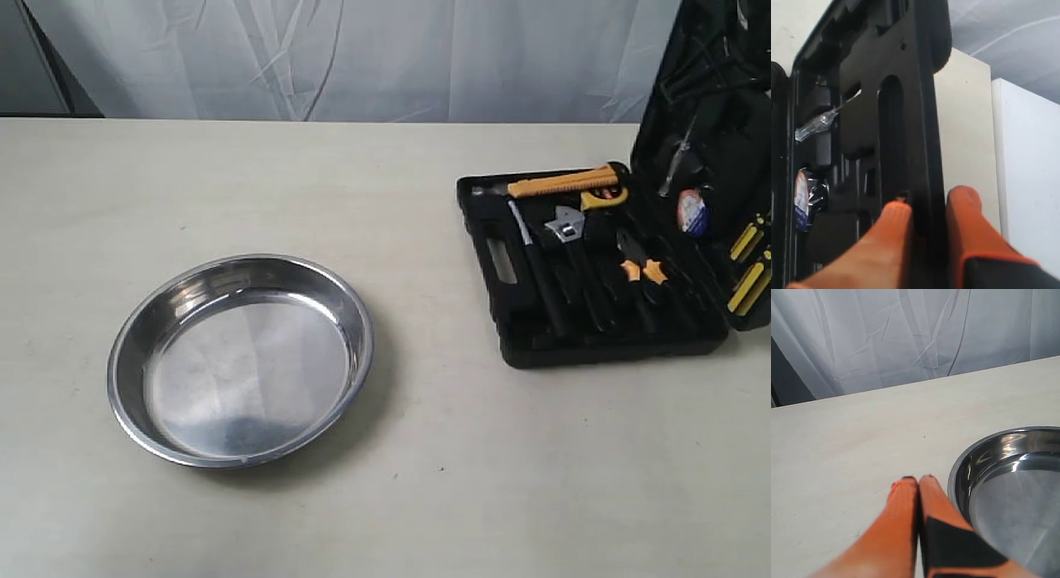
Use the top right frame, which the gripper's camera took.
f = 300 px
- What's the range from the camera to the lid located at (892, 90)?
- about 5.7 inches
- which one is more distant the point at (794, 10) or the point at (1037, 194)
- the point at (1037, 194)
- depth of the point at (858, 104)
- about 6.4 inches
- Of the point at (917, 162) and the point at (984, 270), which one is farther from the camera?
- the point at (917, 162)
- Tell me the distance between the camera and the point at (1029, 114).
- about 24.2 inches
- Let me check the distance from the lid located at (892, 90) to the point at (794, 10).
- about 11.0 inches
